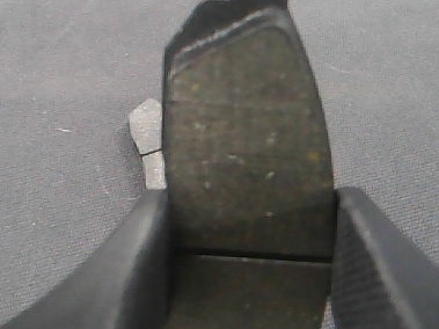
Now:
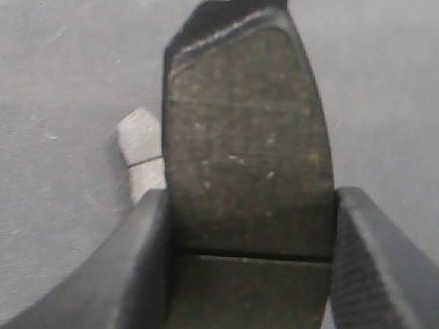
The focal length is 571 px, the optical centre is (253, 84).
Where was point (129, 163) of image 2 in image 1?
[141, 153]
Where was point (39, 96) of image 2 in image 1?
[51, 91]
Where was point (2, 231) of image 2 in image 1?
[20, 223]
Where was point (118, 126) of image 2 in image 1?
[129, 117]
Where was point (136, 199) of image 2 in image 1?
[150, 188]
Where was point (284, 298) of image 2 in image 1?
moved
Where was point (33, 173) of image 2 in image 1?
[47, 166]
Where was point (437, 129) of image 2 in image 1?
out of view
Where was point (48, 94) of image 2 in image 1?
[59, 88]
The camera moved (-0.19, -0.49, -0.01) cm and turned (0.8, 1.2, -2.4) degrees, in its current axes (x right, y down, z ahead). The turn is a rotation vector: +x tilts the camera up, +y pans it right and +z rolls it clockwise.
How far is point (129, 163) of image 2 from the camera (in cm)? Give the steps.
Match in image 1: (141, 153)
Lens distortion: small
With the camera's turn undone = (141, 153) rotated by (-0.8, -1.2, 2.4) degrees = (125, 156)
Shift in y = 156 − 163 = -7 px, too small to triangulate
Depth by eye ≈ 37.8 cm
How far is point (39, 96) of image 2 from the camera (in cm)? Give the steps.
Match in image 1: (51, 91)
Lens distortion: small
With the camera's turn undone = (51, 91) rotated by (-0.8, -1.2, 2.4) degrees = (37, 90)
Shift in y = 90 − 96 = -6 px, too small to triangulate
Depth by eye ≈ 43.5 cm
